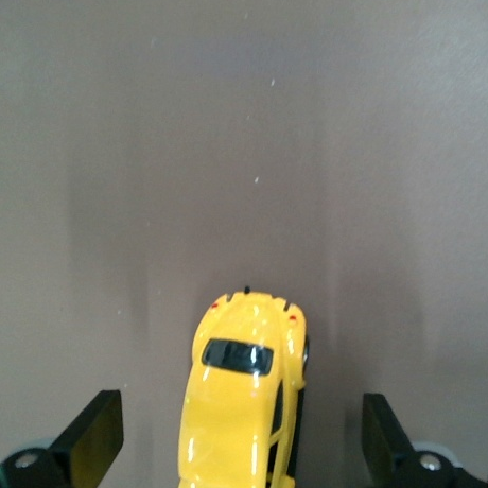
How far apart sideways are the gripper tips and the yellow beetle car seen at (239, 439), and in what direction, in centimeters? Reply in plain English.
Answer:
It comes to 0.1 cm to the left.
